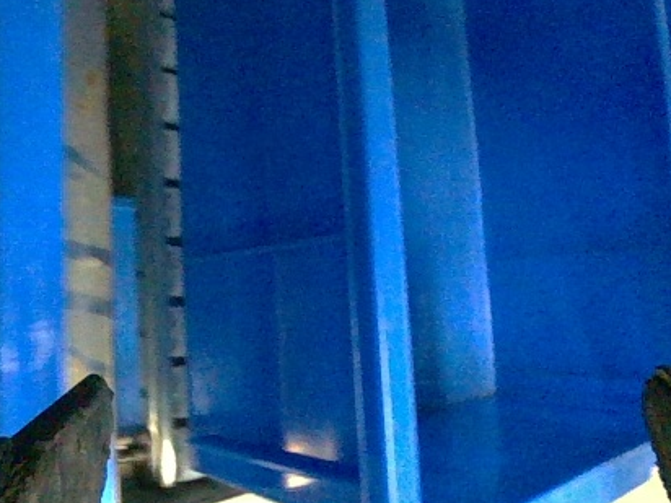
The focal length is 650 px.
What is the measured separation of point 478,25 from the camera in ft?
1.887

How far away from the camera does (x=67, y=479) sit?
8.0 centimetres

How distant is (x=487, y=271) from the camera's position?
0.558 metres

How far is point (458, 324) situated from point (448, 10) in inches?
11.20

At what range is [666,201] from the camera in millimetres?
465

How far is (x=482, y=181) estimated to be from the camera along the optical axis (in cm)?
56.9

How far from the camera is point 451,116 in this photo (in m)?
0.564

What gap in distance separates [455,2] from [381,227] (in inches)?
17.49

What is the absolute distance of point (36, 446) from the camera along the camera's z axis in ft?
0.254

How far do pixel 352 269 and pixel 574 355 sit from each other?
329 mm

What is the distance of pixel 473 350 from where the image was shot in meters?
0.526

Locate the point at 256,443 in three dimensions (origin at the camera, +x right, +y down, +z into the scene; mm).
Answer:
(-37, 89, 300)

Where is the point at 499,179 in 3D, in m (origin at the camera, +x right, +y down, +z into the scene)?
(0.139, -0.061, 0.558)

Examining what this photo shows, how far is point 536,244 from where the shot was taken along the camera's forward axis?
531 mm

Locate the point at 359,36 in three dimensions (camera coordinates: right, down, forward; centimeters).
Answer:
(0.8, -7.8, 23.5)
